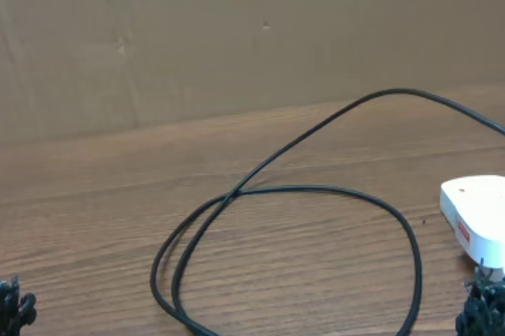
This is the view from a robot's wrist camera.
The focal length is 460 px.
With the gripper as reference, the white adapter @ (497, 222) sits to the right.
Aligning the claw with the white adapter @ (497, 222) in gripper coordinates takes 0.16 m right and 0.10 m down.
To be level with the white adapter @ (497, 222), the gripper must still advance 0.17 m.
